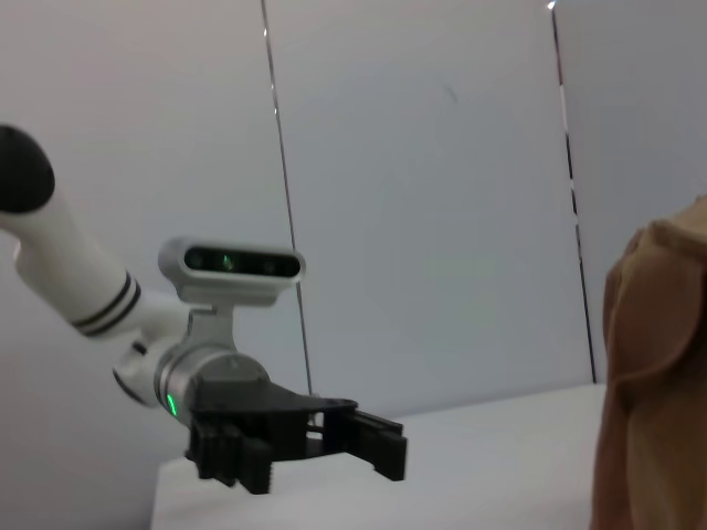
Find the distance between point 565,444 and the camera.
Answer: Approximately 68.3cm
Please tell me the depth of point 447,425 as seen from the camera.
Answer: Approximately 80.0cm
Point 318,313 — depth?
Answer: Approximately 85.2cm
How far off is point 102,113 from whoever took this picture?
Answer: Approximately 79.1cm
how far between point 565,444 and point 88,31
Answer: Approximately 70.3cm
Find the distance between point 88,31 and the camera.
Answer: Approximately 78.9cm
